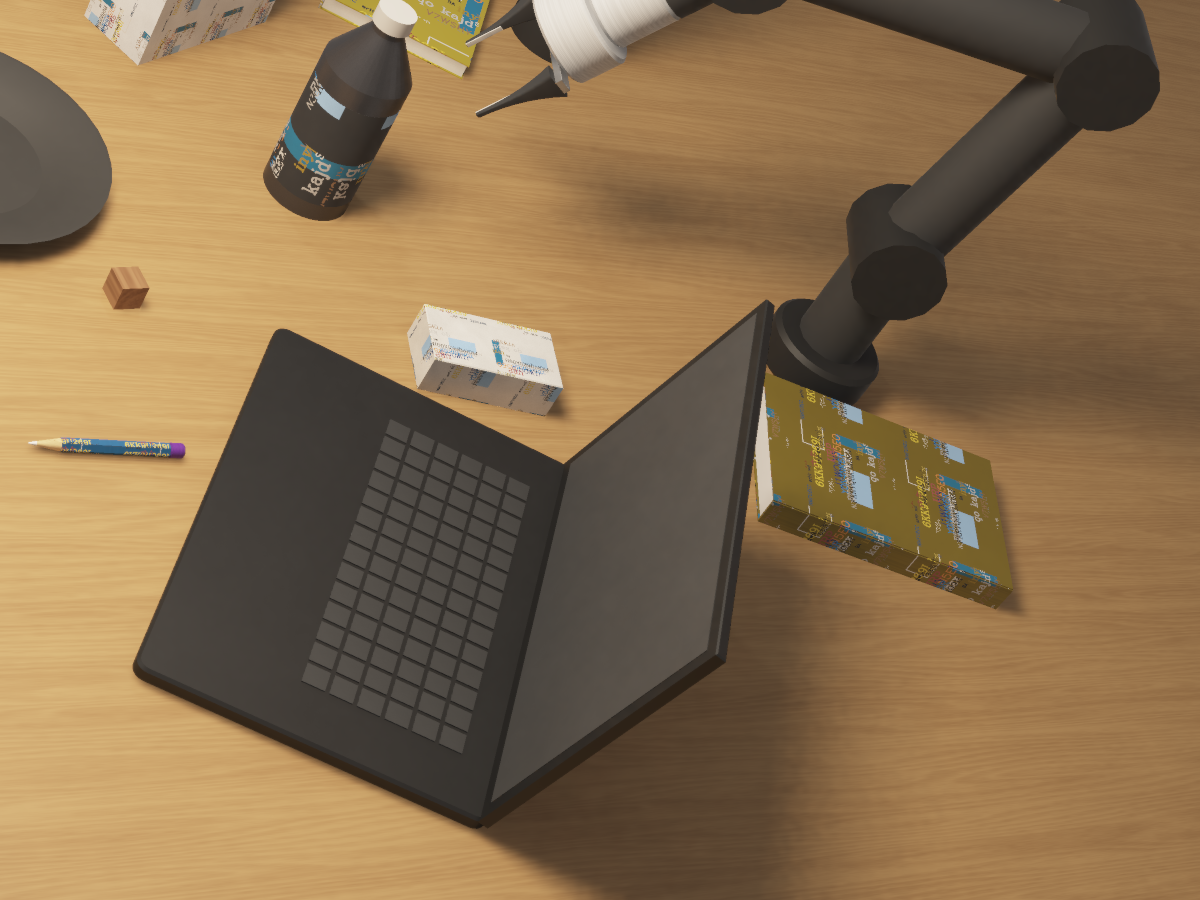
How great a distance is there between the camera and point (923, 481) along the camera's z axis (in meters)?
1.85

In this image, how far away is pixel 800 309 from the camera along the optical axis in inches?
75.34

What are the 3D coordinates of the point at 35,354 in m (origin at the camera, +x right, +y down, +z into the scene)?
(-0.373, -0.063, 1.510)

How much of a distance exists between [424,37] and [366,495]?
56.5 centimetres

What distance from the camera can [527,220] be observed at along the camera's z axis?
1877 millimetres

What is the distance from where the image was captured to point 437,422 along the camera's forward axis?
163.5cm

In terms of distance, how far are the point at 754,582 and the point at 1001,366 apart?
48.0cm

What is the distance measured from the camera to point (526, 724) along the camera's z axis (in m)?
1.44

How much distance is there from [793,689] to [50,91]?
69.4 centimetres

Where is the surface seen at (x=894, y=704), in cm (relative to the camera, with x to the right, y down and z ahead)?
(21.7, 18.7, 168.2)

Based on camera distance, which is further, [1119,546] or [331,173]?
[1119,546]

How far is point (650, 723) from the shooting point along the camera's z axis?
1.55 meters

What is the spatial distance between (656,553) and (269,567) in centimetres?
24.9

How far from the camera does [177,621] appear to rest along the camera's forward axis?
4.581ft

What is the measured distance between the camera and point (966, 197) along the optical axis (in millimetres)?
1769

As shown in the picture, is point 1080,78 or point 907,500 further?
point 907,500

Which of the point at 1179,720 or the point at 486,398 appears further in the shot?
the point at 1179,720
